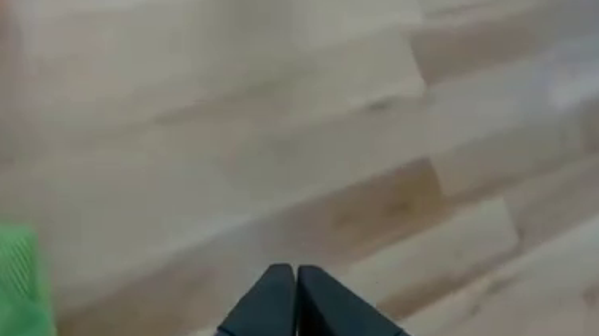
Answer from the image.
Q1. In terms of distance to the camera, which is greater: pixel <338, 112> or pixel <580, 102>?
A1. Pixel <580, 102>

Q2. Would you say pixel <508, 131> lies more than 27cm from where the camera is? Yes or no?
A2. Yes

Q3. does pixel <137, 330> sit closer to the lens than pixel <451, 198> does
Yes or no?
A3. Yes

